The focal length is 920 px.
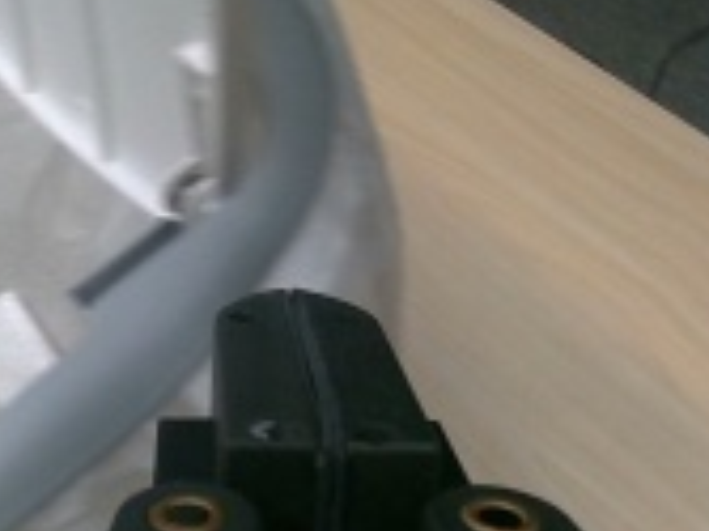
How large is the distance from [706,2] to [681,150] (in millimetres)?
1052

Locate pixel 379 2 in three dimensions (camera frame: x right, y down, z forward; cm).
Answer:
(1.2, -14.6, 53.0)

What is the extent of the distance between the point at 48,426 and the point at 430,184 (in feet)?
1.129

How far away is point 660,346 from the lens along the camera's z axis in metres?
0.410

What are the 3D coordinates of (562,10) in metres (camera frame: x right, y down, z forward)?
(0.291, -0.367, 1.418)

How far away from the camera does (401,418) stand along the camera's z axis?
0.085 meters

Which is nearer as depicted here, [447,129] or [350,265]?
[350,265]

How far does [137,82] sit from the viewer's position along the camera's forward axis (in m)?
0.156

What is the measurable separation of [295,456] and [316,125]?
0.297 feet

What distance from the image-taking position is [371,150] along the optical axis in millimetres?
177

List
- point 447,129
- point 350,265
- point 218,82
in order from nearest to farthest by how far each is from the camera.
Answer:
1. point 218,82
2. point 350,265
3. point 447,129

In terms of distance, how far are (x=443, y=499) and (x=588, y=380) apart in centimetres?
33.8

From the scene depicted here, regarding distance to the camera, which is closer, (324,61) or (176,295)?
(176,295)

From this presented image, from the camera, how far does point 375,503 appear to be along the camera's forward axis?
0.263 ft

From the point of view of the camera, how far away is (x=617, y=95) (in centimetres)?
48.7

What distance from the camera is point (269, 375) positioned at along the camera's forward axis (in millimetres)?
92

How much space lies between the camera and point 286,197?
0.152 meters

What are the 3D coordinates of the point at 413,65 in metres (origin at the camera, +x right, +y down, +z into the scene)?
(0.029, -0.105, 0.502)

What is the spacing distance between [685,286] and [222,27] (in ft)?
1.132

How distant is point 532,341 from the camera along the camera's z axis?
16.23 inches

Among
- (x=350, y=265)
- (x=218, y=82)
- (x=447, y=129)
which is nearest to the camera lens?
(x=218, y=82)

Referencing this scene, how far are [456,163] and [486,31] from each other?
0.299ft

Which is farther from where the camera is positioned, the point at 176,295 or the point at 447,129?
the point at 447,129
